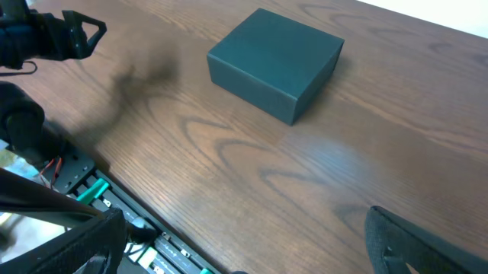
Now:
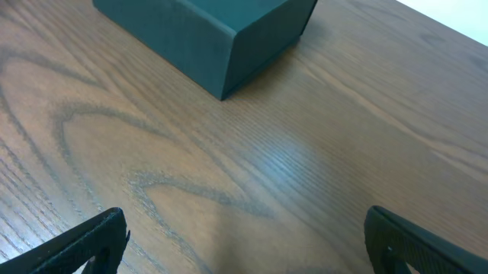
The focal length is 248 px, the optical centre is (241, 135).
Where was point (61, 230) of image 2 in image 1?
[236, 196]
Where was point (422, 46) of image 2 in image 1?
[428, 55]
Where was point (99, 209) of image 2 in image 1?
[248, 186]
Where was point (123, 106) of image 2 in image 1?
[243, 137]
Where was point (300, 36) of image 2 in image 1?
[333, 71]
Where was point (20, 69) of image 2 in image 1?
[193, 126]
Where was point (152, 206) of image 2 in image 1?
[269, 183]
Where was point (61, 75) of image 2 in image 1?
[211, 126]
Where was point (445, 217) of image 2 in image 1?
[429, 176]
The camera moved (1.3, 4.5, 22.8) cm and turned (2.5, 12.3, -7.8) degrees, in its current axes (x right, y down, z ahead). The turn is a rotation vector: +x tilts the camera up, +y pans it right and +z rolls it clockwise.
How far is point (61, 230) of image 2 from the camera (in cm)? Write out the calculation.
Match in image 1: (236, 196)
Lens distortion: small
Without the rotation = (236, 196) rotated by (-2.5, -12.3, 7.8) degrees = (172, 205)
Shift in x = 172 - 61 = 111 px
Pixels from centre = 172 - 241 = -69 px
Depth = (focal length * move right - pixels from centre * move ahead) / shift = (248 * 1.3 - (-69) * 22.8) / 111 = (322.4 - (-1573.2)) / 111 = 1895.6 / 111 = 17.1 cm
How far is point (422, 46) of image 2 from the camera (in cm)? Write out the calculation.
Match in image 1: (428, 55)
Lens distortion: small
Without the rotation = (428, 55) rotated by (-2.5, -12.3, 7.8) degrees = (361, 95)
Shift in x = 361 - 422 = -61 px
Pixels from centre = 361 - 241 = 120 px
Depth = (focal length * move right - pixels from centre * move ahead) / shift = (248 * 1.3 - 120 * 22.8) / (-61) = (322.4 - 2736) / (-61) = -2413.6 / (-61) = 39.6 cm
